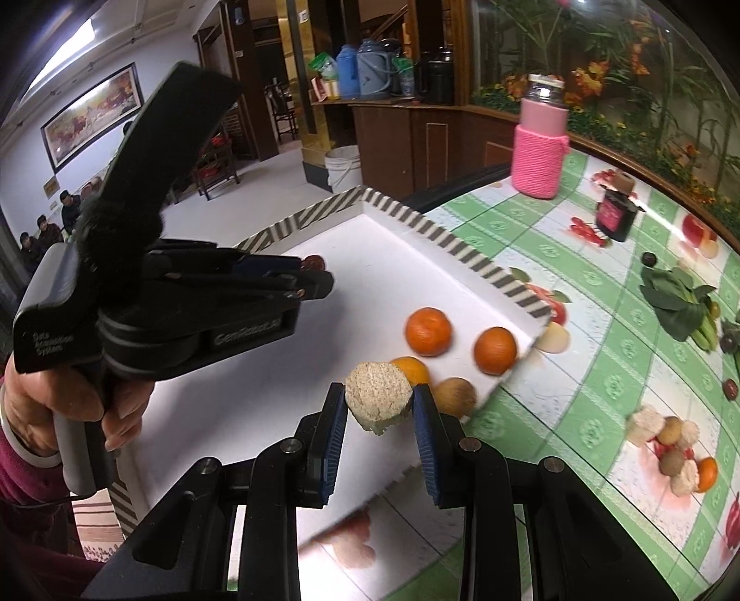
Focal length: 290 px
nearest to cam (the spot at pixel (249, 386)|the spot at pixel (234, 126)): The spot at pixel (249, 386)
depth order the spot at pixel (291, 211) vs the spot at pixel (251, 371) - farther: The spot at pixel (291, 211)
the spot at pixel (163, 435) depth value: 16 cm
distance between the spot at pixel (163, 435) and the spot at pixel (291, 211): 203 cm
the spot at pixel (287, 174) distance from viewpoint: 250 cm
